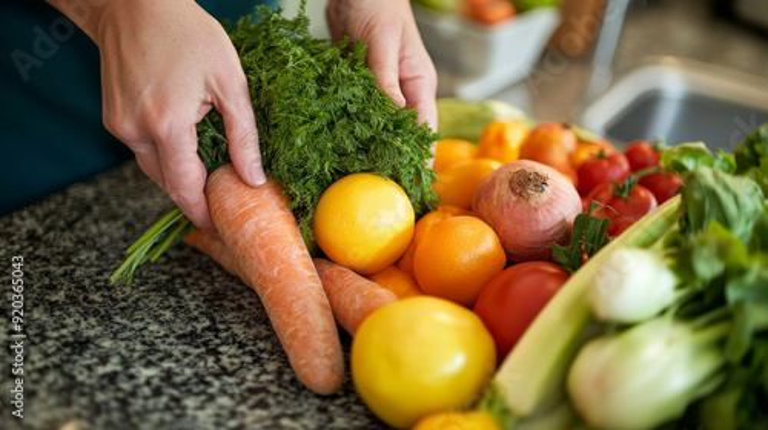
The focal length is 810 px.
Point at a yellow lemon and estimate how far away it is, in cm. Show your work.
Pixel: (364, 221)
Edges: (314, 221), (413, 223)
Apparent size = √((413 − 314)² + (223 − 221)²) = 99 px
Physical size ≈ 7.1 cm
Depth = focal length × physical size / apparent size = 810 × 7.1 / 99 = 58.1 cm
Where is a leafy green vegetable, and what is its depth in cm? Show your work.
Pixel: (582, 240)
Edges: (562, 267), (601, 205)
Apparent size = √((601 − 562)² + (267 − 205)²) = 73 px
Physical size ≈ 5.1 cm
Depth = focal length × physical size / apparent size = 810 × 5.1 / 73 = 56.6 cm
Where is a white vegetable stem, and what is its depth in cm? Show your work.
Pixel: (564, 330)
Edges: (506, 423), (678, 195)
Apparent size = √((678 − 506)² + (423 − 195)²) = 286 px
Physical size ≈ 16.4 cm
Depth = focal length × physical size / apparent size = 810 × 16.4 / 286 = 46.4 cm
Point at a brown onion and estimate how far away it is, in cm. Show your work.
Pixel: (527, 208)
Edges: (486, 178), (569, 238)
Apparent size = √((569 − 486)² + (238 − 178)²) = 102 px
Physical size ≈ 7.3 cm
Depth = focal length × physical size / apparent size = 810 × 7.3 / 102 = 58.0 cm
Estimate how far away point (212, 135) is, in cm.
61.3
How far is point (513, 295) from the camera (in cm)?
52.9
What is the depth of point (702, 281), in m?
0.455
